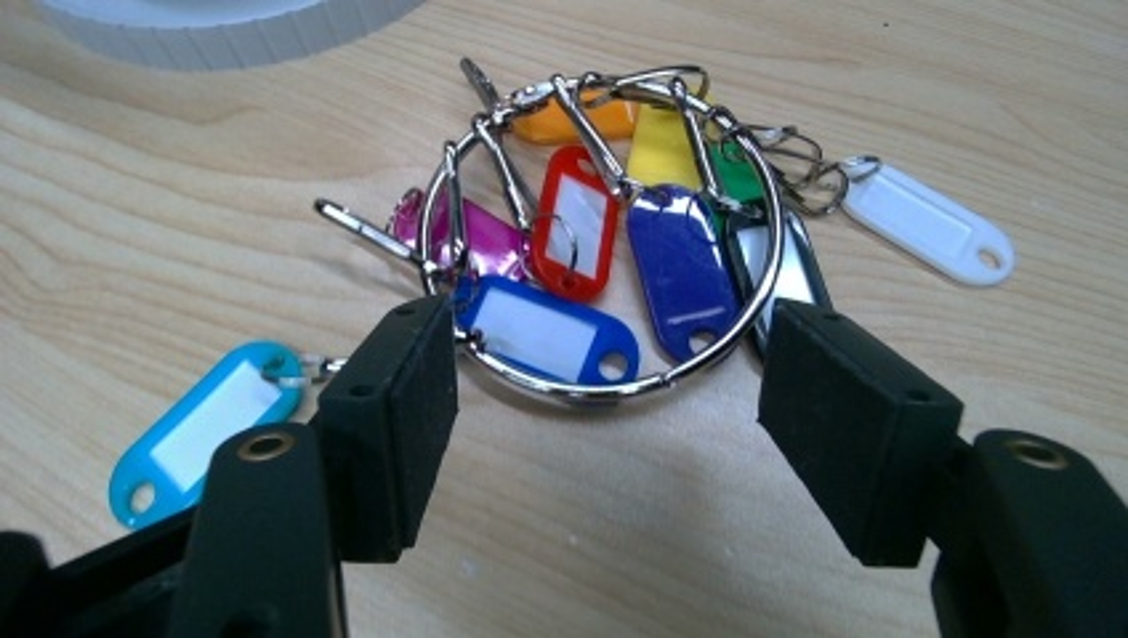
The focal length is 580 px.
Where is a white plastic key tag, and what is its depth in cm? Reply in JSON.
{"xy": [929, 224], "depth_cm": 15.3}
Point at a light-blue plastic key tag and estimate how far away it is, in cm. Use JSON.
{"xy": [200, 434], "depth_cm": 12.8}
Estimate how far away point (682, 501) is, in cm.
12.6
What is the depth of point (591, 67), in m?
0.183
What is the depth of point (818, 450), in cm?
8.4
